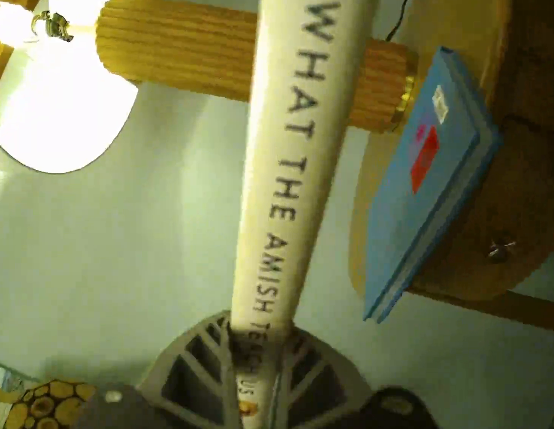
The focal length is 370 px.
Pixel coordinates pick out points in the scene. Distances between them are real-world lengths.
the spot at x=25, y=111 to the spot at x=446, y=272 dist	40.0 in
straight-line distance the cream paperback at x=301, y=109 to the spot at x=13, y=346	39.1 in
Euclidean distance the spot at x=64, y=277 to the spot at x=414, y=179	31.4 in
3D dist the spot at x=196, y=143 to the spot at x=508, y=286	27.2 in
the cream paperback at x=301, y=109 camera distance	2.5 in
